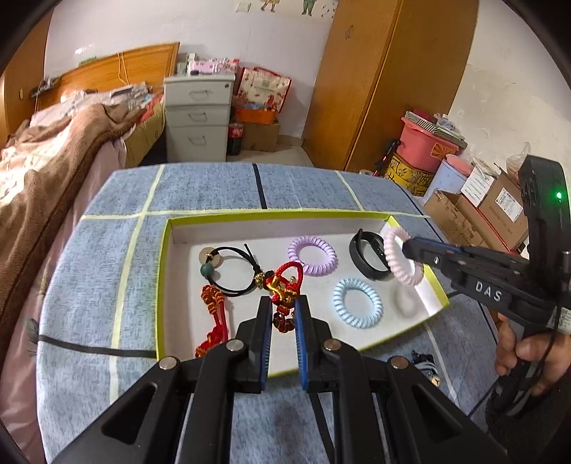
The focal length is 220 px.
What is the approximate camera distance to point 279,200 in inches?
11.58

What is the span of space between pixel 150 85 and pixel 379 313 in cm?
171.4

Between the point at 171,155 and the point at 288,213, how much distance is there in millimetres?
1248

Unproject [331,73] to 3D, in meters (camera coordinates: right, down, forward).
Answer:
(0.319, -1.108, 1.067)

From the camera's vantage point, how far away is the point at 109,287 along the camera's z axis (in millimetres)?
158

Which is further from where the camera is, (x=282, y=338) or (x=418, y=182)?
(x=418, y=182)

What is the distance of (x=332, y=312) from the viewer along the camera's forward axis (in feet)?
0.633

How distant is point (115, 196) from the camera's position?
0.238 meters

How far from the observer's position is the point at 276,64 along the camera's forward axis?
119.2cm

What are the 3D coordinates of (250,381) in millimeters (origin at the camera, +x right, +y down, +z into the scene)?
(-10, 44, 61)

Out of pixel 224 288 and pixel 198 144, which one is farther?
pixel 198 144

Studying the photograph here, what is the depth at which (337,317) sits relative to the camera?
190 mm

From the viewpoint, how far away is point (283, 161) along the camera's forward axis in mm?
1484

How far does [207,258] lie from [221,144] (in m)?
1.214

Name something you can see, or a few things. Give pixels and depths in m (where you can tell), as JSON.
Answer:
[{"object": "red knotted cord ornament", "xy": [284, 286]}, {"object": "yellow-rimmed tray", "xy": [165, 250], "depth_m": 0.175}, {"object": "pink coil hair tie", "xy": [400, 257]}, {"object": "purple coil tie", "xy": [313, 255]}]

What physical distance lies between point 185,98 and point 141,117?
265mm

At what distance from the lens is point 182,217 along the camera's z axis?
0.196 meters

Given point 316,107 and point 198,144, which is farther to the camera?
point 316,107
